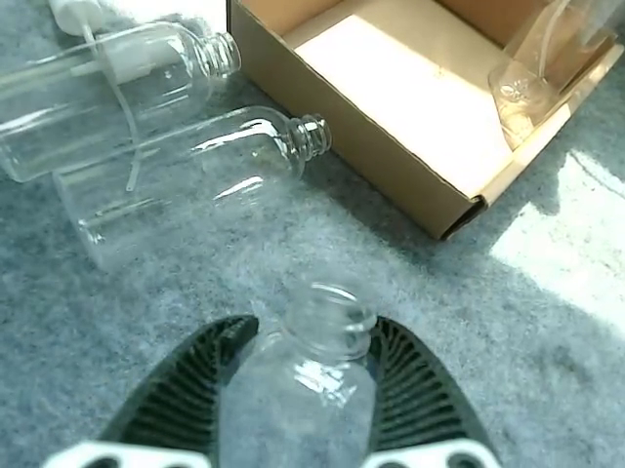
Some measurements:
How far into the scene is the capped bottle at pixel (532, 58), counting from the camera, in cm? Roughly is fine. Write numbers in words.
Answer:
twenty-six centimetres
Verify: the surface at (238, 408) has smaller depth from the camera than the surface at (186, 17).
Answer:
yes
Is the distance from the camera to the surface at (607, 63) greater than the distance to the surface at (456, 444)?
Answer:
yes
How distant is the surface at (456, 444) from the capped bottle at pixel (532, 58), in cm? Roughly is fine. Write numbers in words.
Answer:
twenty-six centimetres
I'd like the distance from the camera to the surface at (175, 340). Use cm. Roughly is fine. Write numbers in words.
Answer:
seventeen centimetres
